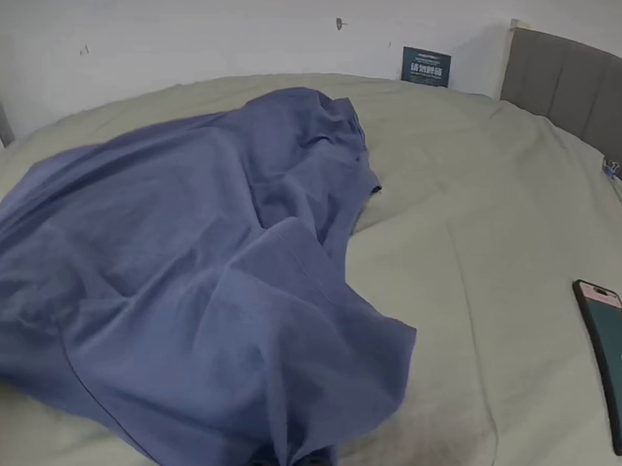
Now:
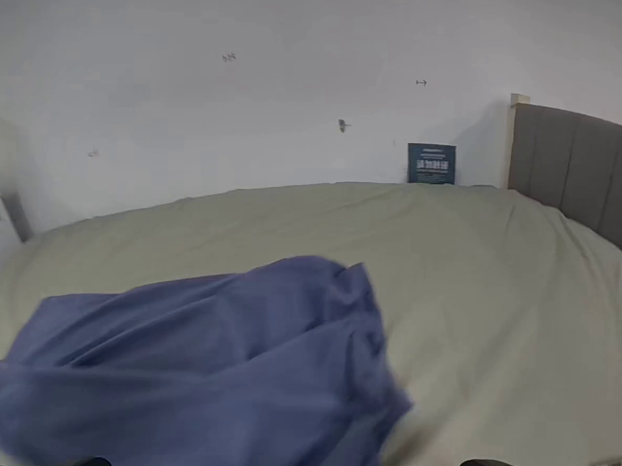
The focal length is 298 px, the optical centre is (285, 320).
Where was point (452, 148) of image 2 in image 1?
[447, 57]
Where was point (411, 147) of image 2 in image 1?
[406, 50]
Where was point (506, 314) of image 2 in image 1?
[483, 158]
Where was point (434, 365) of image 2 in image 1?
[413, 172]
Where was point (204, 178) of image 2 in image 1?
[195, 67]
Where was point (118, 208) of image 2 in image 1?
[105, 101]
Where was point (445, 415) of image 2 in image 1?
[424, 201]
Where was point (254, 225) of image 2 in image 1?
[245, 93]
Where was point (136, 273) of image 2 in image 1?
[127, 130]
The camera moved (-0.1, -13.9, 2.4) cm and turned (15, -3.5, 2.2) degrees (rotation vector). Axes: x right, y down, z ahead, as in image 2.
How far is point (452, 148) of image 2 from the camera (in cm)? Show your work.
Match in image 1: (447, 57)
Lens distortion: too large to triangulate
Estimated depth ≈ 81.5 cm
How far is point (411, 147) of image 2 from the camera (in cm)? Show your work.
Match in image 1: (406, 50)
Lens distortion: too large to triangulate
Estimated depth ≈ 84.3 cm
